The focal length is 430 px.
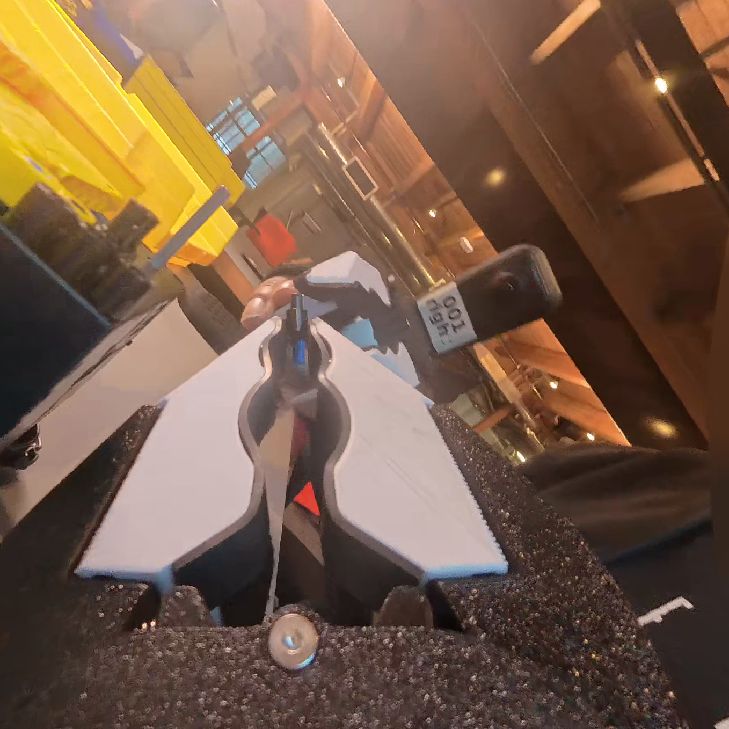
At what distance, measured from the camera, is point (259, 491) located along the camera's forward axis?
0.074m

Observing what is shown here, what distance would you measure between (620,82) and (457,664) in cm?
412.0

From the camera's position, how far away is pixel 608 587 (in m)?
0.067

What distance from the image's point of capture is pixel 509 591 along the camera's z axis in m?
0.065

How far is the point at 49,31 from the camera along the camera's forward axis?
385 mm

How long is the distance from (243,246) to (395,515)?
3.521ft

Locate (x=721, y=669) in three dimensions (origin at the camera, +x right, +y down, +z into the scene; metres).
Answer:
(0.135, 0.118, 0.188)

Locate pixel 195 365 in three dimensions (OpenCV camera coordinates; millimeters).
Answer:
(-164, 2, 395)

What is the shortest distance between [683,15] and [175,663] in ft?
12.577

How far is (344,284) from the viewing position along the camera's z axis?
178 mm

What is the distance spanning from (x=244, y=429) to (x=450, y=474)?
0.135 feet

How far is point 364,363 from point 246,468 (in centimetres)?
4.5

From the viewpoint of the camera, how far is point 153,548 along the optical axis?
6.2 cm

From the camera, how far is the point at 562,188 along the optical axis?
3926mm

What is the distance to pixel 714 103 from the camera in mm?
2590

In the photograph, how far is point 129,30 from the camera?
8.868 ft

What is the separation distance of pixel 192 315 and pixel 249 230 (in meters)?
3.227

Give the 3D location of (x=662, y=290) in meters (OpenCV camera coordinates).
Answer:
(2.553, -0.640, 4.216)
